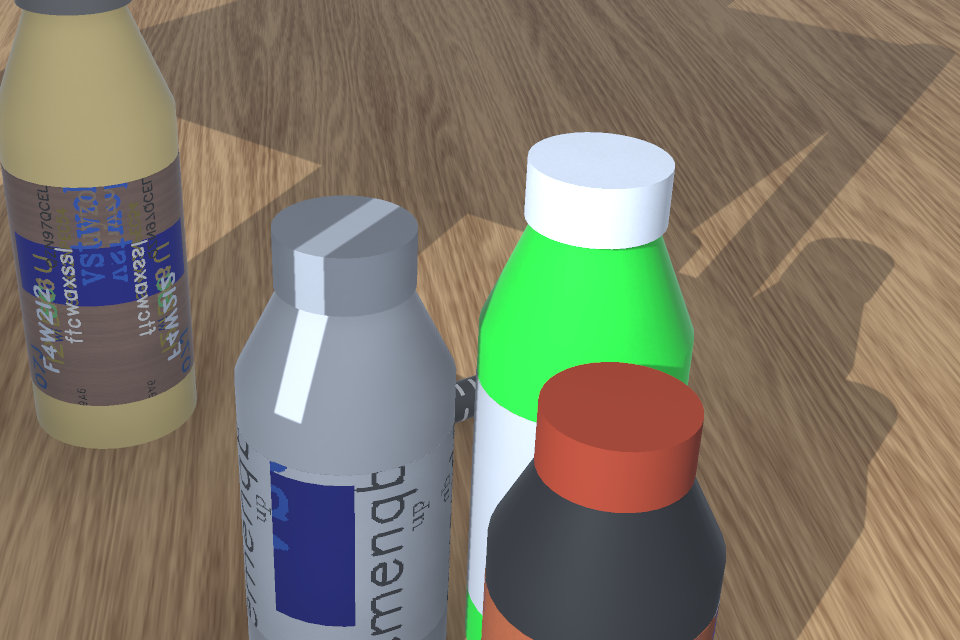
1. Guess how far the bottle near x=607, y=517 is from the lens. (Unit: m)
0.239 m
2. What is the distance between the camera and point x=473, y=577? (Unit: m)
0.319 m
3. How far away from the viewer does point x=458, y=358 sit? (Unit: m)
0.450 m
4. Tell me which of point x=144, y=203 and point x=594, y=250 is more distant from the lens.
Point x=144, y=203
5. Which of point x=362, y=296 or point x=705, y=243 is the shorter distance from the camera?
Point x=362, y=296
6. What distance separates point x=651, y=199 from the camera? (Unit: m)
0.267 m
